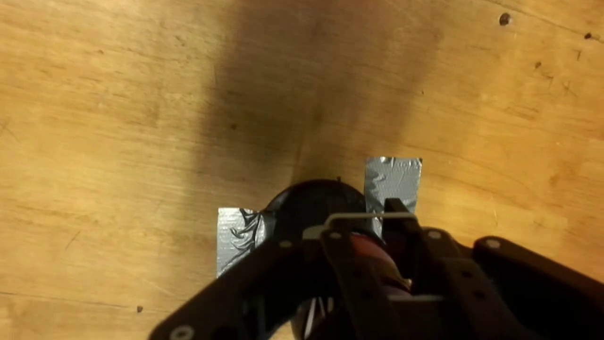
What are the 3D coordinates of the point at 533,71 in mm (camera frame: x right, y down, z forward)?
(186, -81, 281)

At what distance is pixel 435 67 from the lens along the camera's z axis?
0.881ft

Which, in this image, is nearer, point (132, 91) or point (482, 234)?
point (132, 91)

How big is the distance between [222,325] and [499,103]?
28.5 centimetres

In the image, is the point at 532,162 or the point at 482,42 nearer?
the point at 482,42

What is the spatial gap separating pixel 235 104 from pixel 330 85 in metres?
0.073

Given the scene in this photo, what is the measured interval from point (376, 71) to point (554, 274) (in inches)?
7.61

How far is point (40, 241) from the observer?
0.845ft

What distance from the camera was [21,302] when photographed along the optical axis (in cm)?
26.6

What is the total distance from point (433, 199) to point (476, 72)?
10.8 cm

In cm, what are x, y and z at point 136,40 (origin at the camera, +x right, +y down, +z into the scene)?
(-11.3, -8.8, 23.4)

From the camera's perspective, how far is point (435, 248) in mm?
118

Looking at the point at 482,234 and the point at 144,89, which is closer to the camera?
the point at 144,89

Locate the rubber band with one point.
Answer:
[369,215]

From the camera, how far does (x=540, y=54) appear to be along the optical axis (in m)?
0.277

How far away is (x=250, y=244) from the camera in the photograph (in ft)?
0.926

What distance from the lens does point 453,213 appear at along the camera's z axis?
0.306 meters

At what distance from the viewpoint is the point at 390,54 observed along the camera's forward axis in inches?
10.27
